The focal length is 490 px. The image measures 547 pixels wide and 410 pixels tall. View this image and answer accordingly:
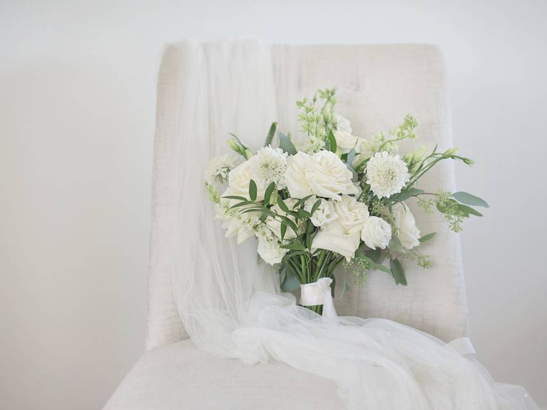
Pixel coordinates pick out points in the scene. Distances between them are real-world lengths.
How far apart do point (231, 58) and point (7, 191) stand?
0.74m

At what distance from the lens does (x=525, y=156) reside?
160 centimetres

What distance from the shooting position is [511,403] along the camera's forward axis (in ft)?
2.25

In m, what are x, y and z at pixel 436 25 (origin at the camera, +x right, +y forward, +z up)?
(0.53, 1.58, 0.58)

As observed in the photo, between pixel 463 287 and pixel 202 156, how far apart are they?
1.97 feet

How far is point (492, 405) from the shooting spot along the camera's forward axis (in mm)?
649

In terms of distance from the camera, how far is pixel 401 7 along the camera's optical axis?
1555 mm

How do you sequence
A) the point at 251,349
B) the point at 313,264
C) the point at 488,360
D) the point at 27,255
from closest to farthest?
the point at 251,349 < the point at 313,264 < the point at 27,255 < the point at 488,360

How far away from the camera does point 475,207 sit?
152 centimetres

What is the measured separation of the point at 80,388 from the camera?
4.55 feet

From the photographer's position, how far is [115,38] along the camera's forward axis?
1398mm

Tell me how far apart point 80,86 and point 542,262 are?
154 cm

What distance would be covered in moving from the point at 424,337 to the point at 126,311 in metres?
0.91

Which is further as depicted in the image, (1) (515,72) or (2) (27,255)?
(1) (515,72)

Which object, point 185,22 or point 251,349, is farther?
point 185,22

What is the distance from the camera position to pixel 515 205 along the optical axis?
1.60 metres

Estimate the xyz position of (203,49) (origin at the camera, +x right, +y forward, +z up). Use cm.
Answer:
(-16, 110, 35)

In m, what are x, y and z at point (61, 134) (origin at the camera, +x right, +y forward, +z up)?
(-0.60, 1.37, 0.20)

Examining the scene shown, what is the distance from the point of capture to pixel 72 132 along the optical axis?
1377 millimetres

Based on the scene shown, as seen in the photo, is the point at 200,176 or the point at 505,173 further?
the point at 505,173

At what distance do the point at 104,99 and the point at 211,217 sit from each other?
63cm

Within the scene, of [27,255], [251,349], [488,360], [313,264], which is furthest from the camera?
[488,360]

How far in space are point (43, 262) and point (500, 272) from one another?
1.41 meters
